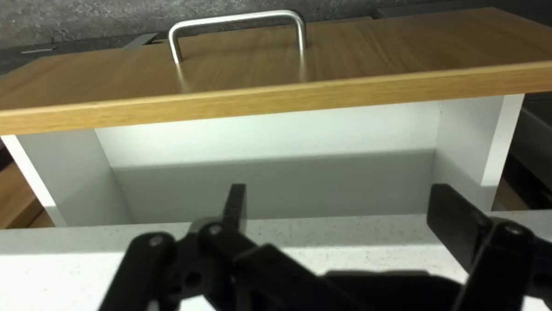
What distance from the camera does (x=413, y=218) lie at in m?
0.23

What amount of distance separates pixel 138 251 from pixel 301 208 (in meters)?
0.32

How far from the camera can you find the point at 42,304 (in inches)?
10.75

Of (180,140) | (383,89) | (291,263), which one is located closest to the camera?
(291,263)

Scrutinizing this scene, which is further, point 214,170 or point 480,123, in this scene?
point 214,170

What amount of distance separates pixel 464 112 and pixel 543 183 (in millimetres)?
85

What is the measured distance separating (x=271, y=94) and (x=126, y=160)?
254 mm

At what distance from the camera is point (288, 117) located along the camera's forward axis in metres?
0.35

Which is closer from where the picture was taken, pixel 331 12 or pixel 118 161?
pixel 118 161

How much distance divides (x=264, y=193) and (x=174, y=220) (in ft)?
0.41

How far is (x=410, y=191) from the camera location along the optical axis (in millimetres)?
388

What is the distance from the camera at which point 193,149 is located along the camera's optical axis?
1.227 ft

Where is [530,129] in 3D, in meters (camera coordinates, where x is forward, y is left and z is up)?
(0.288, -0.213, 0.022)

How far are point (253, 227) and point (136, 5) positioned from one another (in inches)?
37.75

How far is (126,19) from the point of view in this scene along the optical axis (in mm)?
995

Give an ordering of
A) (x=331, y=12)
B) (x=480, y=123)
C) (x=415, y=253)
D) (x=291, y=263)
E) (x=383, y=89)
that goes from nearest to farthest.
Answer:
(x=291, y=263), (x=383, y=89), (x=415, y=253), (x=480, y=123), (x=331, y=12)

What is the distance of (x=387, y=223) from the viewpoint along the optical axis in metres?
0.23

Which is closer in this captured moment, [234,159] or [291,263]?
[291,263]

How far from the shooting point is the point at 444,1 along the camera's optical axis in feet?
2.98

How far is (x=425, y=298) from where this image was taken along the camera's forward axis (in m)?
0.09

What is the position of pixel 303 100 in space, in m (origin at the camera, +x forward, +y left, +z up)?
(0.201, -0.016, 0.033)

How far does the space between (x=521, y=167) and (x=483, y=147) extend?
7.3 centimetres

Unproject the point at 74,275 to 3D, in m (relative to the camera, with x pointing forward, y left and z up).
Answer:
(0.250, 0.150, -0.089)
